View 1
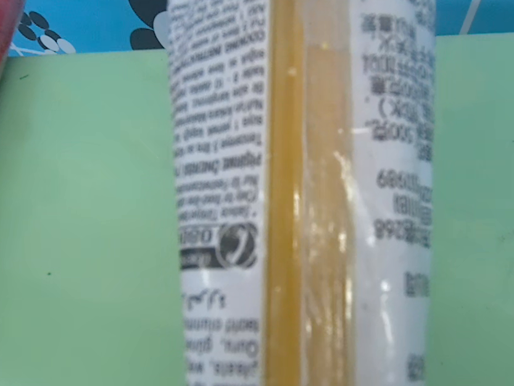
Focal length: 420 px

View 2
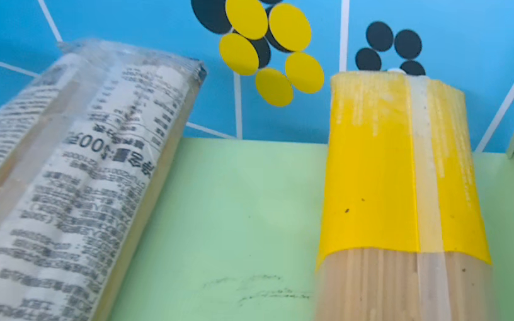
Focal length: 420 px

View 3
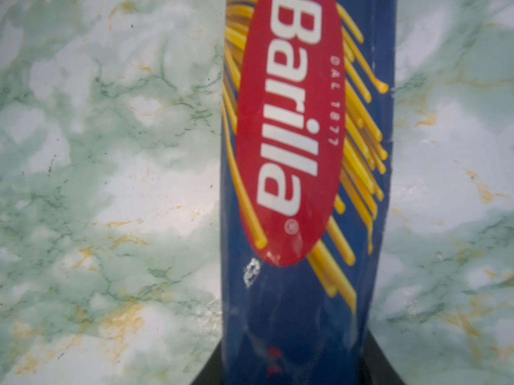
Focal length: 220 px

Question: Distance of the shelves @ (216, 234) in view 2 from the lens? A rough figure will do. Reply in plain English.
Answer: Close to 21 cm.

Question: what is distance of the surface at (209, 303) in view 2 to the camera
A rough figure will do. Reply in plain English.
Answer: Roughly 19 cm from the viewpoint.

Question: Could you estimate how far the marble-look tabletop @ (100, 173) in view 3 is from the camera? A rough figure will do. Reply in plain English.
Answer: It's roughly 15 cm from the lens.

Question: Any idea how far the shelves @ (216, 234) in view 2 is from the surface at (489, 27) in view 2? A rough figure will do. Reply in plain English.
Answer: The distance is about 22 cm.

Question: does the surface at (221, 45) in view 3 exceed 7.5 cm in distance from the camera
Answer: yes

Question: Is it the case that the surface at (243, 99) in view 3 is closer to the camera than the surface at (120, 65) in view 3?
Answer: yes

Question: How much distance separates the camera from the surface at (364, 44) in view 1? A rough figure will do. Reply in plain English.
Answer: 7 cm, roughly.

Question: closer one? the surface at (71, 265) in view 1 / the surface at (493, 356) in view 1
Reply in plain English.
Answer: The surface at (493, 356) in view 1 sits closer.

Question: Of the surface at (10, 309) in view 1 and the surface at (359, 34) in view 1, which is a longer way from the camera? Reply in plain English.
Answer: Looks like the surface at (10, 309) in view 1.

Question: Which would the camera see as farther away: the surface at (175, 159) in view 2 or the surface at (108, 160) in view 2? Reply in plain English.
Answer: I'd go with the surface at (175, 159) in view 2.

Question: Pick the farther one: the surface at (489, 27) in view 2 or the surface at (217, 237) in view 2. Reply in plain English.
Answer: That would be the surface at (489, 27) in view 2.

